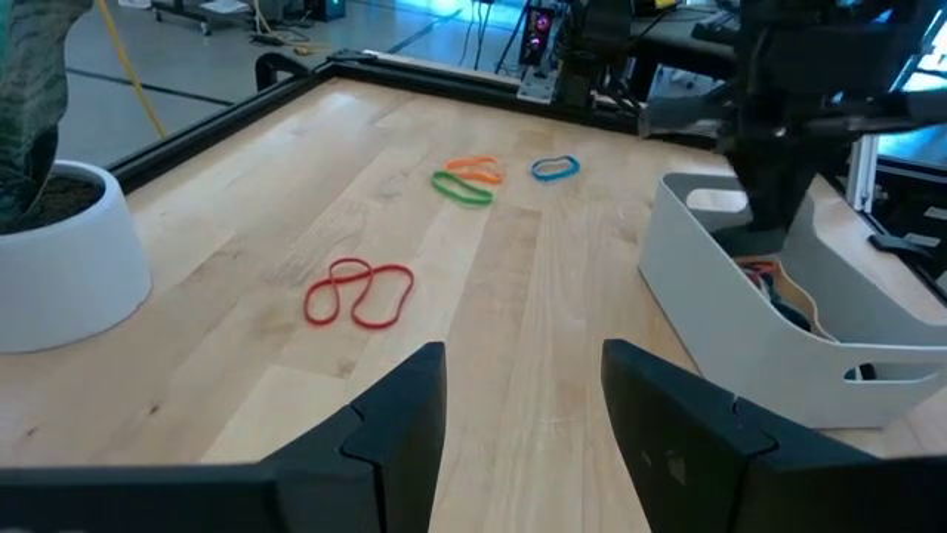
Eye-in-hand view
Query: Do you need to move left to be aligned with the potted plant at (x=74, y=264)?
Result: yes
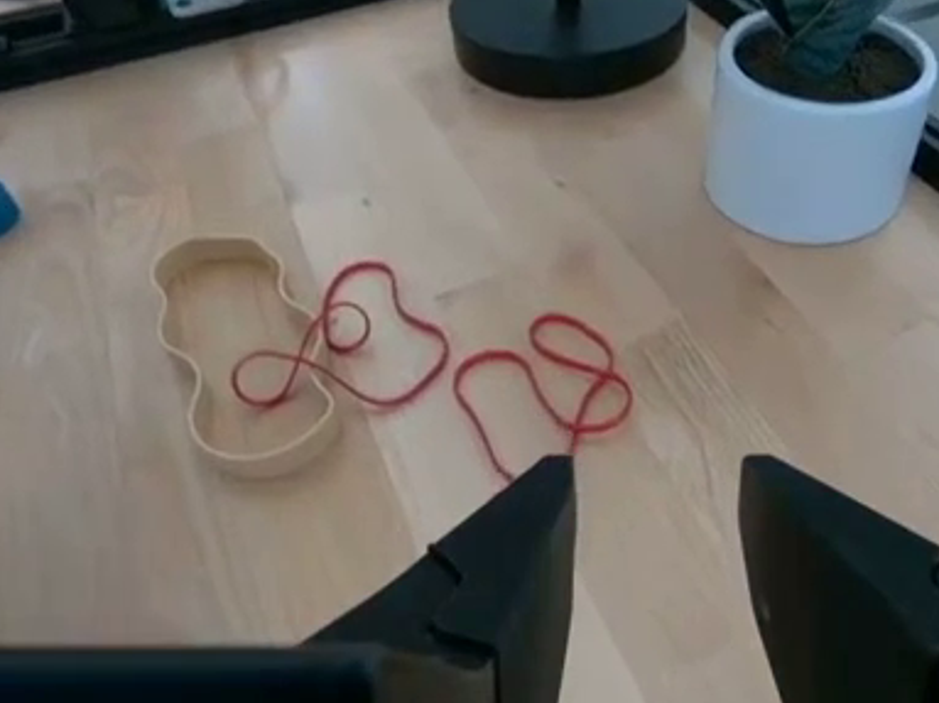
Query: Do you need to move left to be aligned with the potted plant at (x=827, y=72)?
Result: no
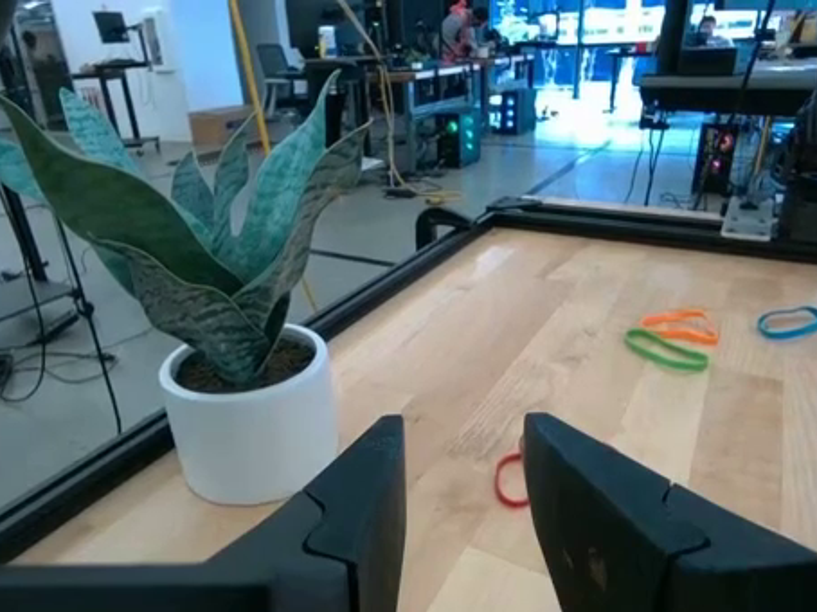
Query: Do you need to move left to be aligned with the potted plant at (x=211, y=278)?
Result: yes
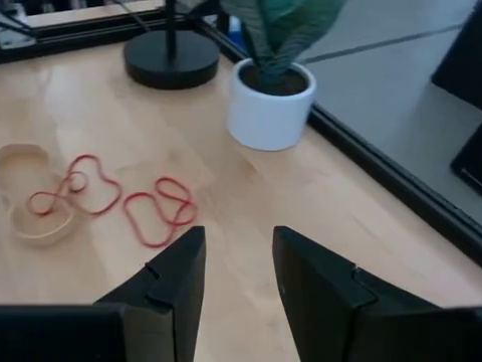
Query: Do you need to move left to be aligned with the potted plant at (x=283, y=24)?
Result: no
